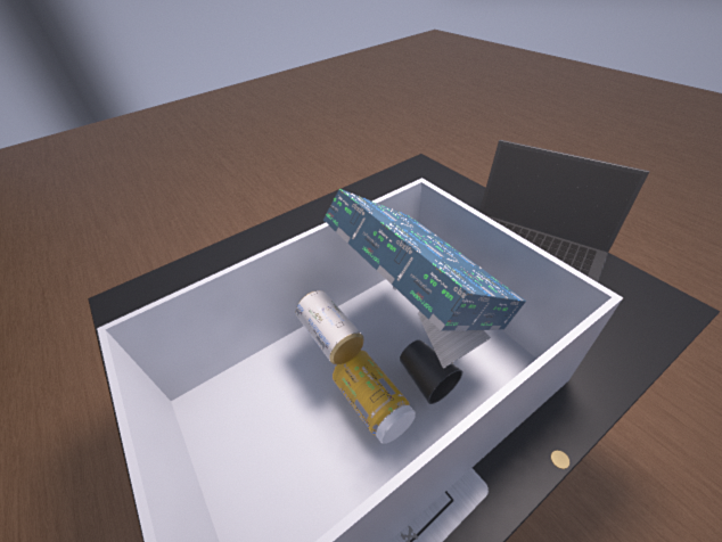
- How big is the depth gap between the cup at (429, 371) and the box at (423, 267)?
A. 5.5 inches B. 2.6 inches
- A
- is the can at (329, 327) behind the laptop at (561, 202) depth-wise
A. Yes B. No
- B
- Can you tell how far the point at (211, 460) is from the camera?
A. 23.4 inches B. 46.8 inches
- A
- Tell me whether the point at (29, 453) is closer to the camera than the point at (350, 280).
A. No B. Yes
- A
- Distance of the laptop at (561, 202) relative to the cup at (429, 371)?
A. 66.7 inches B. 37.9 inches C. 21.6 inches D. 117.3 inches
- C
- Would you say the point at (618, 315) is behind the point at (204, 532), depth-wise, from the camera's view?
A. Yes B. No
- A
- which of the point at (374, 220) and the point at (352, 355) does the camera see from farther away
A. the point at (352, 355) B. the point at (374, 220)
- A
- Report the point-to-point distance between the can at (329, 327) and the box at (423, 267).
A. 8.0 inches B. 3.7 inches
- A
